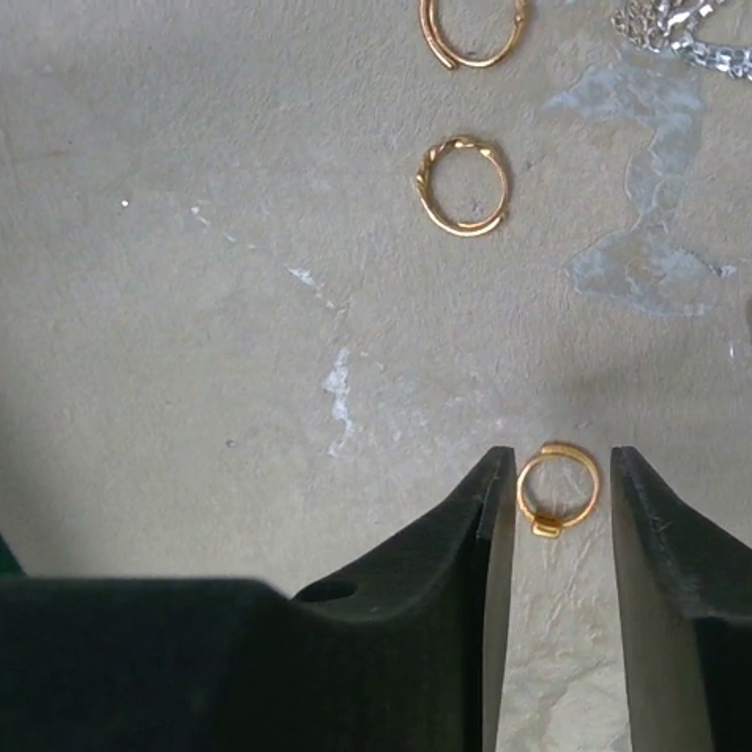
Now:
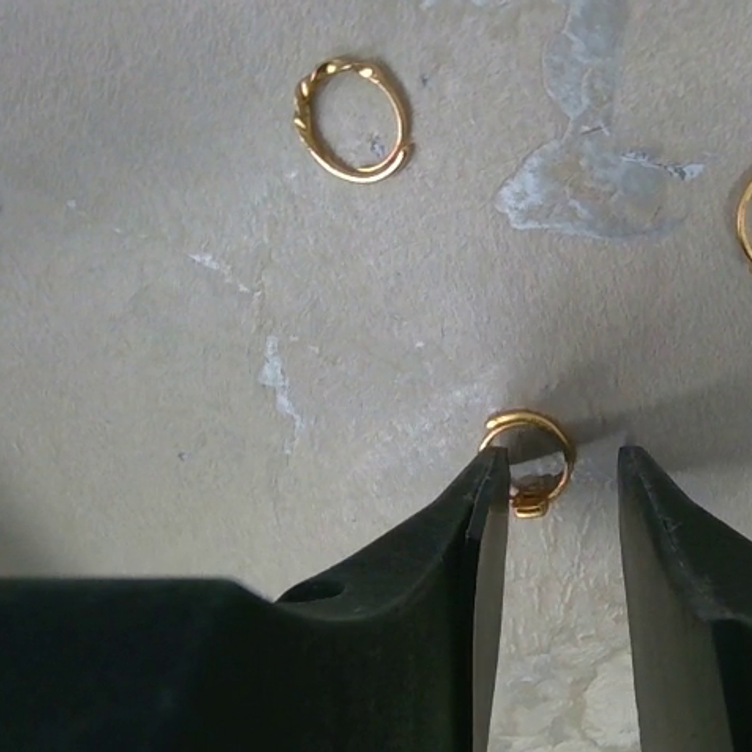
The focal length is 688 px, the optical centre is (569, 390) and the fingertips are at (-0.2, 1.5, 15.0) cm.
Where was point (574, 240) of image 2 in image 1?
[624, 309]
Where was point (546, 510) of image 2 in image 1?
[559, 534]
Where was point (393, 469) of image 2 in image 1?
[425, 479]
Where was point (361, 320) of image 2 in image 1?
[428, 347]
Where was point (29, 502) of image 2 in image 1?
[62, 468]
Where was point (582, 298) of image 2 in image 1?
[621, 357]
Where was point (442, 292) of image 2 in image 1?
[504, 334]
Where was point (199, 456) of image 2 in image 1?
[246, 445]
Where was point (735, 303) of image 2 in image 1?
[743, 379]
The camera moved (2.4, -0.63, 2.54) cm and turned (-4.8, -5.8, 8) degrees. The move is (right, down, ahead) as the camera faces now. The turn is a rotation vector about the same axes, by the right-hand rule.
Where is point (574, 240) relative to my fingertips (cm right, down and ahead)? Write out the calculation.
Match in image 1: (624, 309)
Lens distortion: small
Corrected for the turn = (624, 309) rotated by (4.8, 5.8, -8) degrees = (680, 237)
Shift in x = 680 - 574 = 106 px
Pixels from centre = 680 - 569 = 111 px
Depth = (focal length × move right - pixels from centre × move ahead) / shift = (688 × 2.4 - 111 × 2.54) / 106 = (1651.2 - 281.94) / 106 = 1369.26 / 106 = 12.9 cm
Right of the camera = (x - centre x) × depth / focal length = (574 - 569) × 12.9 / 688 = 0.1 cm
Down from the camera = (y - centre y) × depth / focal length = (240 - 390) × 12.9 / 688 = -2.8 cm
From the fingertips = (right, down, depth) - fingertips = (0.1, -2.8, 12.9) - (-0.2, 1.5, 15.0) = (0.3, -4.3, -2.1) cm
Is that point where the fingertips would close? no
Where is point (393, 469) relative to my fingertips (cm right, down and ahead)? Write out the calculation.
Match in image 1: (425, 479)
Lens distortion: small
Corrected for the turn = (425, 479) rotated by (4.8, 5.8, -8) degrees = (507, 434)
Shift in x = 507 - 393 = 114 px
Pixels from centre = 507 - 569 = -62 px
Depth = (focal length × move right - pixels from centre × move ahead) / shift = (688 × 2.4 - (-62) × 2.54) / 114 = (1651.2 - (-157.48)) / 114 = 1808.68 / 114 = 15.9 cm
Right of the camera = (x - centre x) × depth / focal length = (393 - 569) × 15.9 / 688 = -4.1 cm
Down from the camera = (y - centre y) × depth / focal length = (469 - 390) × 15.9 / 688 = 1.8 cm
From the fingertips = (right, down, depth) - fingertips = (-4.1, 1.8, 15.9) - (-0.2, 1.5, 15.0) = (-3.9, 0.3, 0.9) cm
Is that point where the fingertips would close? maybe
